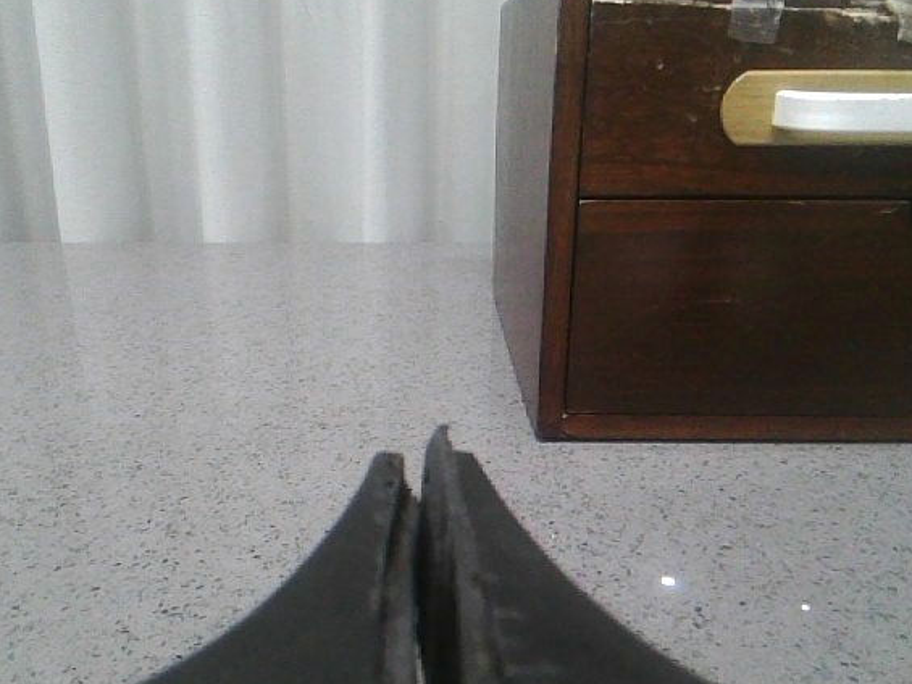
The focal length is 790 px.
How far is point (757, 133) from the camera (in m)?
0.324
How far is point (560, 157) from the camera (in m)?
0.334
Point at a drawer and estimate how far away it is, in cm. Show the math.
Position in the image: (714, 307)
Edges: (753, 200), (753, 415)
Size in pixels = 415 - 200 = 215 px
Physical size ~ 9.9 cm
Depth = focal length * physical size / size in pixels = 790 * 9.9 / 215 = 36.4 cm
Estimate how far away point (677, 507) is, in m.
0.317
